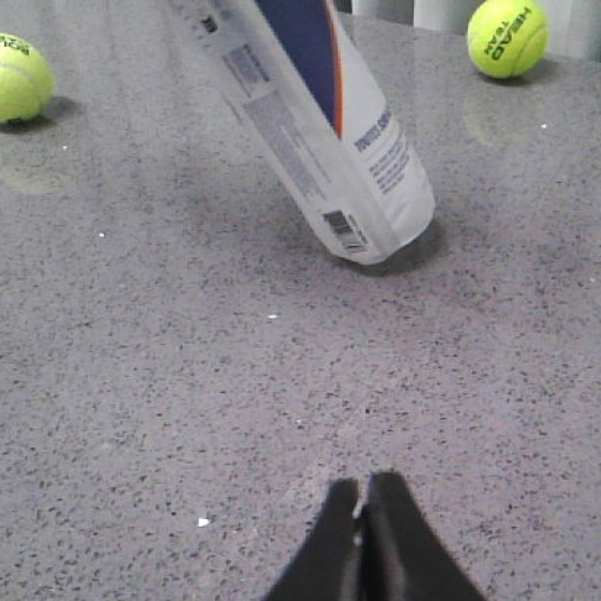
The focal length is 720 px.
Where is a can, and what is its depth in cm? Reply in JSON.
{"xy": [326, 132], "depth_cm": 36.0}
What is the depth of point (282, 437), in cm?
34.1
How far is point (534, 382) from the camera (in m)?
0.363
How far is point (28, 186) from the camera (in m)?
0.513
